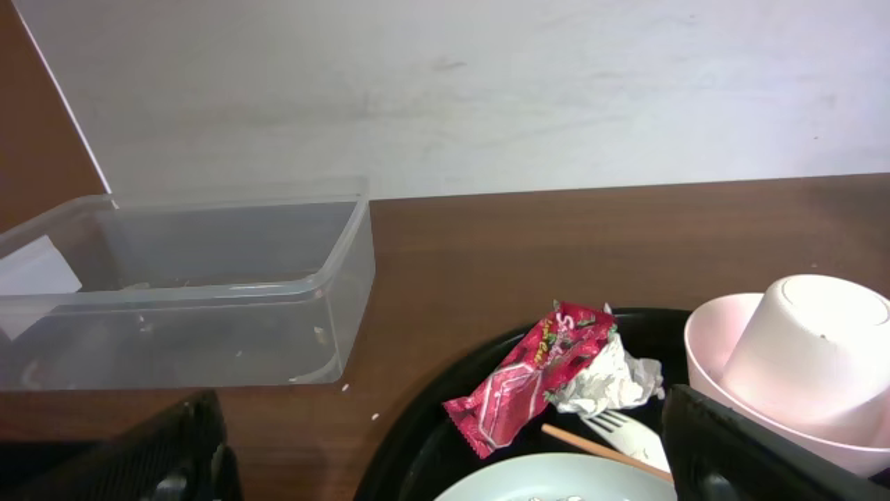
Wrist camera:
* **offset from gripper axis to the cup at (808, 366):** Right 7 in; down 3 in.
